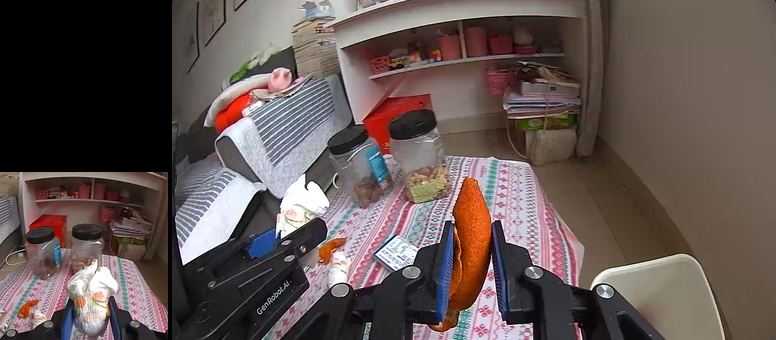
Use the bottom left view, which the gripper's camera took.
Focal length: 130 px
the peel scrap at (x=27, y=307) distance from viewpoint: 30.1 centimeters
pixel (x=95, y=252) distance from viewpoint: 39.6 centimeters
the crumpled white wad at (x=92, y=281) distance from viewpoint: 10.3 centimeters
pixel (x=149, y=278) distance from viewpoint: 83.6 centimeters
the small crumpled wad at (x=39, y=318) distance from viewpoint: 26.4 centimeters
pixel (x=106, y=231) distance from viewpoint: 129.3 centimeters
